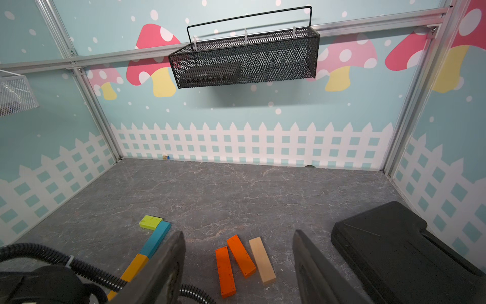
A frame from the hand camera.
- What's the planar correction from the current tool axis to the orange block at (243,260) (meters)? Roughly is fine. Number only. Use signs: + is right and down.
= (0.01, 0.30)
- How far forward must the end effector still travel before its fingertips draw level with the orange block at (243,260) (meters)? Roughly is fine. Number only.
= 0.18
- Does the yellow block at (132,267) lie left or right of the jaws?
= left
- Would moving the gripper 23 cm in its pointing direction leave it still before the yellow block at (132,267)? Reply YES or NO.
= NO
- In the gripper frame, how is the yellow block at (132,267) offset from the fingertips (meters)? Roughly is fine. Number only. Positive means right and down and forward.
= (-0.25, 0.32, 0.17)
